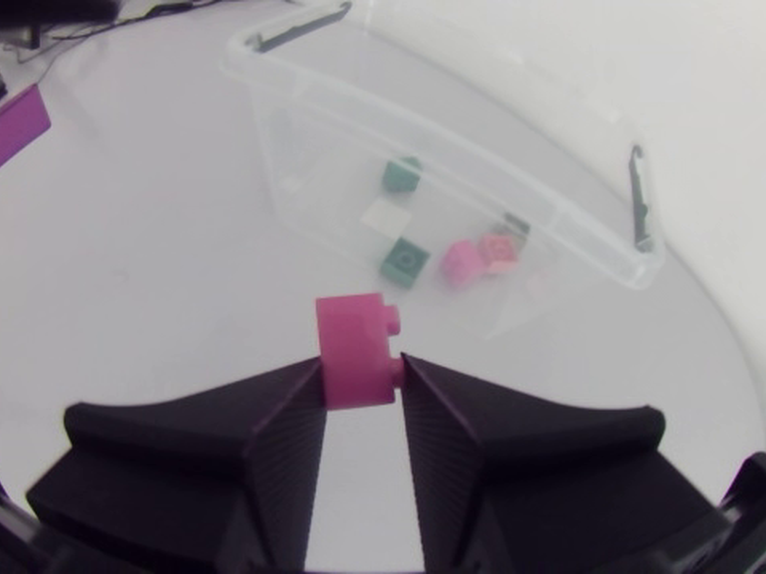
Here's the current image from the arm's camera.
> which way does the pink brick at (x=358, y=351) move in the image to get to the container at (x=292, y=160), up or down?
up
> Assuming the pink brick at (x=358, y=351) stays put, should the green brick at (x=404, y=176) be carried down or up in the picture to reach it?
down
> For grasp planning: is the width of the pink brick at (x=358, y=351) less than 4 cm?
yes
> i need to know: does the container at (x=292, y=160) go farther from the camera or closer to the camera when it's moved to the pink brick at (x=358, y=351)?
closer
